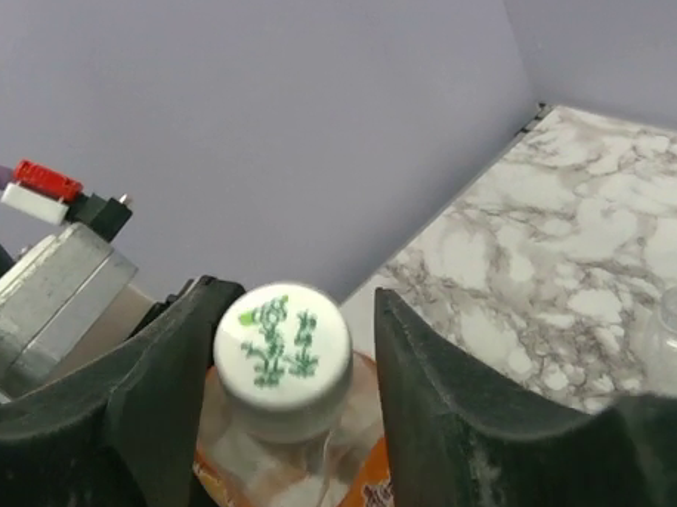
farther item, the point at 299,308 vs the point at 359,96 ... The point at 359,96.
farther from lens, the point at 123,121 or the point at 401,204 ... The point at 401,204.
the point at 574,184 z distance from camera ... 76.0 centimetres.
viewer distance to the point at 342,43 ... 69.5 centimetres.
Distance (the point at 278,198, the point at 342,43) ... 20.6 centimetres.
